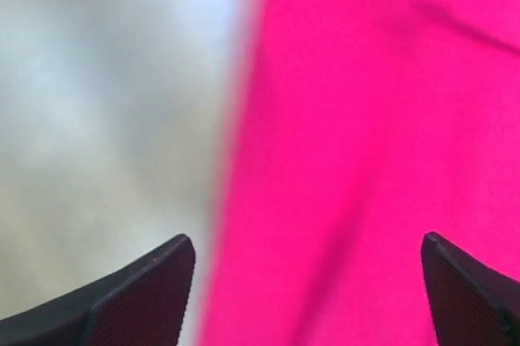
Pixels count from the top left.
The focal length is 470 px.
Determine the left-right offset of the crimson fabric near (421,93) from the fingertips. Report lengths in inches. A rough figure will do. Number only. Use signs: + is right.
3
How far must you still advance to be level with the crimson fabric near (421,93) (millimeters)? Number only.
148
